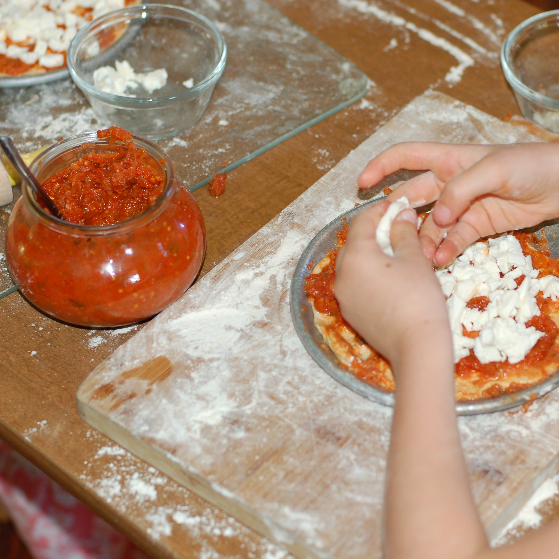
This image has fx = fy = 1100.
Q: Between the pizza on metal pan seen at <481, 314> and the glass bowl with cheese seen at <147, 68>, what's the distance (metres)?
A: Around 0.393 m
Q: Compared with the glass bowl with cheese seen at <147, 68>, is the pizza on metal pan seen at <481, 314> closer to the camera?
A: Yes
Q: Camera-to-metal pie pan seen at <475, 407> range (metres)?
A: Around 0.665 m
Q: Check if the spot at pixel <269, 177> is closer to camera than the spot at pixel <374, 258>.
A: No
Q: Has the glass jar of tomato sauce got more than 1 m of space between it and the camera?
A: No
Q: what depth is the spot at pixel <371, 270> at
Use metres.
A: Around 0.660 m
Q: Checking: how far is the spot at pixel <207, 431> from my camera right now (metres)?
A: Around 0.670 m
